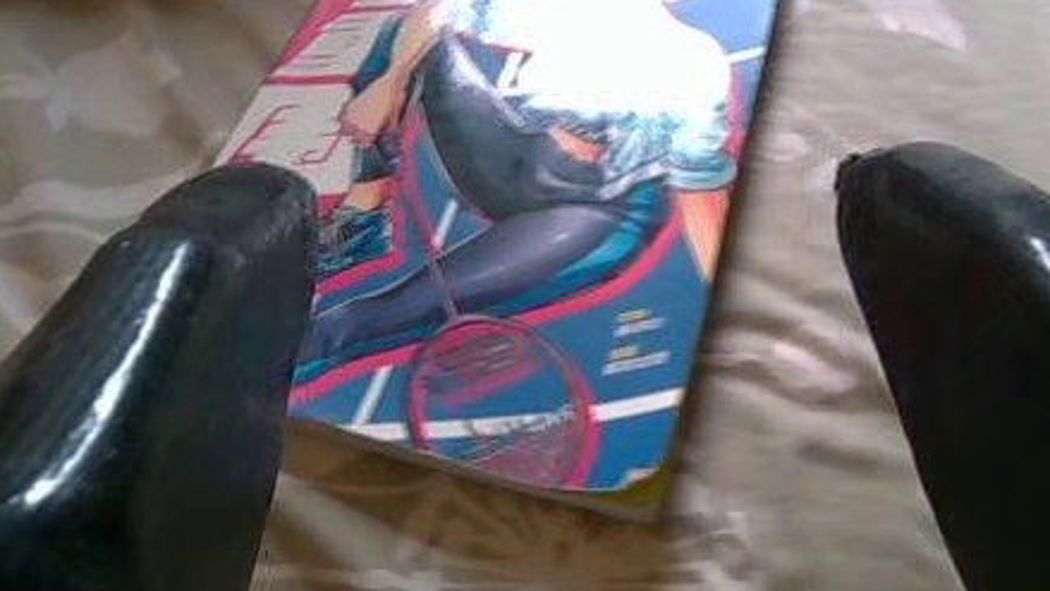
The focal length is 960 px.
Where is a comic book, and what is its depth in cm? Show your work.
Pixel: (510, 96)
Edges: (249, 109), (724, 220)
Apparent size = √((724 − 249)² + (220 − 109)²) = 488 px
True size ≈ 14.7 cm
Depth = focal length × true size / apparent size = 960 × 14.7 / 488 = 28.9 cm
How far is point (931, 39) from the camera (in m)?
0.313
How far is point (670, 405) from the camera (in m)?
0.225
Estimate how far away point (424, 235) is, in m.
0.263
